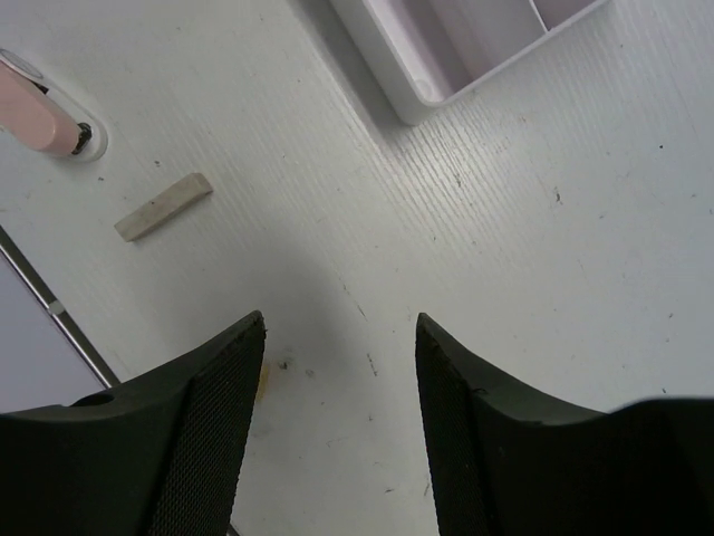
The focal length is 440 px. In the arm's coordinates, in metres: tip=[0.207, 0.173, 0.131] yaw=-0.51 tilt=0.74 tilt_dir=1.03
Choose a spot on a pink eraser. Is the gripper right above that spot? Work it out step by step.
Pink eraser: pixel (34, 106)
Where the gripper would land: (342, 272)
Offset right in the picture ≈ -0.151 m
Offset up in the picture ≈ 0.087 m
Picture right, in the arm's axes = (cos(yaw), sin(yaw)) = (cos(-0.51), sin(-0.51)) = (0.873, -0.488)
Picture up, in the arm's axes = (-sin(yaw), cos(yaw)) = (0.488, 0.873)
Move = offset right · picture right + offset up · picture up = -0.151 · (0.873, -0.488) + 0.087 · (0.488, 0.873) = (-0.089, 0.150) m
Goal = tip + move = (0.207, 0.173) + (-0.089, 0.150) = (0.118, 0.323) m
Distance to move = √((-0.089)² + 0.150²) = 0.174 m
Lined up (within 0.02 m)? 0.174 ≥ 0.02, so no
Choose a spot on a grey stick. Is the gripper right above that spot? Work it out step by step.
Grey stick: pixel (163, 206)
Where the gripper would land: (342, 272)
Offset right in the picture ≈ -0.099 m
Offset up in the picture ≈ 0.040 m
Picture right, in the arm's axes = (cos(yaw), sin(yaw)) = (cos(-0.51), sin(-0.51)) = (0.873, -0.488)
Picture up, in the arm's axes = (-sin(yaw), cos(yaw)) = (0.488, 0.873)
Move = offset right · picture right + offset up · picture up = -0.099 · (0.873, -0.488) + 0.040 · (0.488, 0.873) = (-0.067, 0.083) m
Goal = tip + move = (0.207, 0.173) + (-0.067, 0.083) = (0.140, 0.256) m
Distance to move = √((-0.067)² + 0.083²) = 0.107 m
Lined up (within 0.02 m)? 0.107 ≥ 0.02, so no
